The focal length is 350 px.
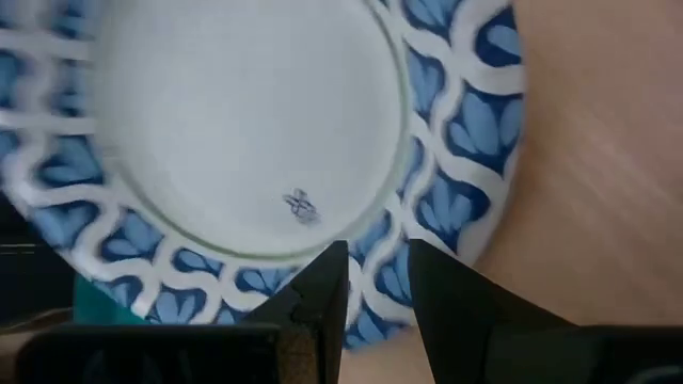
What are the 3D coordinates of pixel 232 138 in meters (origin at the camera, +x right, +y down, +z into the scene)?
(-0.053, -0.027, 0.165)

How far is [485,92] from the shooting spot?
0.334 ft

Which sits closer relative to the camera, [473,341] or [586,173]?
[473,341]

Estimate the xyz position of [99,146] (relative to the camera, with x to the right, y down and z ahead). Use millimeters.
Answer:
(-122, -24, 172)

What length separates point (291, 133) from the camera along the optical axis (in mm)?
152

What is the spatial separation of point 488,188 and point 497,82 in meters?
0.031

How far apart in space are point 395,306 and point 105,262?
13.5 cm

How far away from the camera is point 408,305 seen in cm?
12.0

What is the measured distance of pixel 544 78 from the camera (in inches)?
4.10

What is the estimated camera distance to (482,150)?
0.337 feet

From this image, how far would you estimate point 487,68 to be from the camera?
101 mm

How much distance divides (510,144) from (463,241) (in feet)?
0.106

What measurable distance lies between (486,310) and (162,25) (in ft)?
0.611

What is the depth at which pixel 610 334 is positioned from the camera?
1.36 inches

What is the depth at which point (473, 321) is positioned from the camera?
63 mm

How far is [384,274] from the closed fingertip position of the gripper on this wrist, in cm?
1.8

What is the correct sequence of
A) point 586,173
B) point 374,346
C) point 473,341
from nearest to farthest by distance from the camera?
point 473,341 < point 586,173 < point 374,346

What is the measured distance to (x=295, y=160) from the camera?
153 mm

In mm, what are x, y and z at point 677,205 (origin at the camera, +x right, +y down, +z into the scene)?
(80, 3, 82)

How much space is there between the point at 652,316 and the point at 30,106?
0.801 feet

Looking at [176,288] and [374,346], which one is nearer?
[374,346]

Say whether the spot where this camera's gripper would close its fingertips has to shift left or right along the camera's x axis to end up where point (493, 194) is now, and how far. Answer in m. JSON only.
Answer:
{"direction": "right", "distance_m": 0.035}

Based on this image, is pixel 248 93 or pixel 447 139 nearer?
pixel 447 139

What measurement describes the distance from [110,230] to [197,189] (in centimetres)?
4.4

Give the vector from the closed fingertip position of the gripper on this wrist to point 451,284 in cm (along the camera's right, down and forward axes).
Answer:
(1.3, 0.1, -3.6)

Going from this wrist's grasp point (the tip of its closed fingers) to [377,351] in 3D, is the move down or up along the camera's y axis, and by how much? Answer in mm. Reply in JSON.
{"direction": "down", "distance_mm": 43}

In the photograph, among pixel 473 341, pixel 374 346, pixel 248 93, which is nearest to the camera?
pixel 473 341
